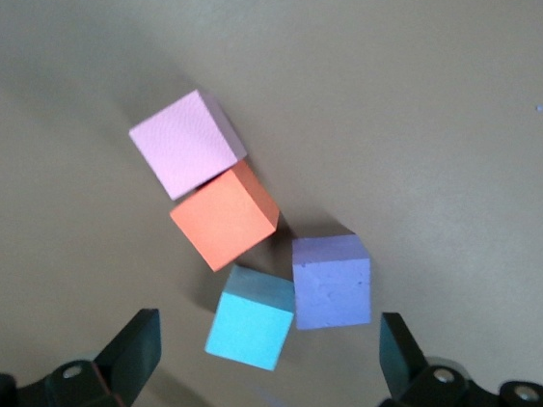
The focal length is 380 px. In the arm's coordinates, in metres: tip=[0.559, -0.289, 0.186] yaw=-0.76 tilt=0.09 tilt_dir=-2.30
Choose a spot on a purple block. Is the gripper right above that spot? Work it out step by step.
Purple block: pixel (189, 143)
Where the gripper would land: (282, 219)
Error right in the picture ~ -0.065 m
Error up in the picture ~ 0.077 m
Picture right, in the arm's axes = (cos(yaw), sin(yaw)) = (cos(-0.76), sin(-0.76)) = (0.725, -0.689)
Picture up, in the arm's axes = (-sin(yaw), cos(yaw)) = (0.689, 0.725)
Move = error right * picture right + error up * picture up = -0.065 * (0.725, -0.689) + 0.077 * (0.689, 0.725) = (0.006, 0.101) m
Goal = tip + move = (0.559, -0.289) + (0.006, 0.101) = (0.565, -0.188) m
Length of the move = sqrt(0.006**2 + 0.101**2) = 0.101 m
Lined up (within 0.02 m)? 0.101 >= 0.02, so no
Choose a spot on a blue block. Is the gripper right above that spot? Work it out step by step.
Blue block: pixel (251, 325)
Where the gripper would land: (282, 219)
Error right in the picture ~ -0.027 m
Error up in the picture ~ -0.076 m
Picture right, in the arm's axes = (cos(yaw), sin(yaw)) = (cos(-0.76), sin(-0.76)) = (0.725, -0.689)
Picture up, in the arm's axes = (-sin(yaw), cos(yaw)) = (0.689, 0.725)
Move = error right * picture right + error up * picture up = -0.027 * (0.725, -0.689) + (-0.076) * (0.689, 0.725) = (-0.072, -0.036) m
Goal = tip + move = (0.559, -0.289) + (-0.072, -0.036) = (0.487, -0.325) m
Length of the move = sqrt((-0.072)**2 + (-0.036)**2) = 0.080 m
Lined up (within 0.02 m)? 0.080 >= 0.02, so no
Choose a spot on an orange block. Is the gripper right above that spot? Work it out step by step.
Orange block: pixel (230, 215)
Where the gripper would land: (282, 219)
Error right in the picture ~ -0.038 m
Error up in the picture ~ 0.020 m
Picture right, in the arm's axes = (cos(yaw), sin(yaw)) = (cos(-0.76), sin(-0.76)) = (0.725, -0.689)
Picture up, in the arm's axes = (-sin(yaw), cos(yaw)) = (0.689, 0.725)
Move = error right * picture right + error up * picture up = -0.038 * (0.725, -0.689) + 0.020 * (0.689, 0.725) = (-0.014, 0.041) m
Goal = tip + move = (0.559, -0.289) + (-0.014, 0.041) = (0.545, -0.248) m
Length of the move = sqrt((-0.014)**2 + 0.041**2) = 0.043 m
Lined up (within 0.02 m)? 0.043 >= 0.02, so no
